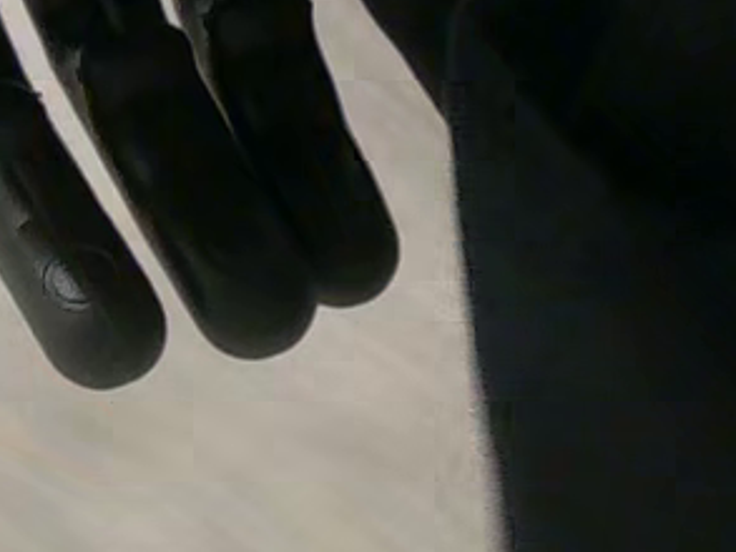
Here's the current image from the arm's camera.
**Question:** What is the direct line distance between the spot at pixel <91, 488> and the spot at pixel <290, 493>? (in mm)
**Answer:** 109 millimeters

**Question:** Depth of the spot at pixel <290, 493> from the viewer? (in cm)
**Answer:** I'd estimate 53.5 centimeters.

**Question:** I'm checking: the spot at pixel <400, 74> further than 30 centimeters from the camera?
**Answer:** yes

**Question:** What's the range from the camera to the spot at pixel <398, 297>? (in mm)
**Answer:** 555 millimeters or so.

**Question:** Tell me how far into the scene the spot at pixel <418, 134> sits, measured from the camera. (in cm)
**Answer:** Roughly 57.0 centimeters.

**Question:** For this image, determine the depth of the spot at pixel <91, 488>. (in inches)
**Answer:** About 20.9 inches.

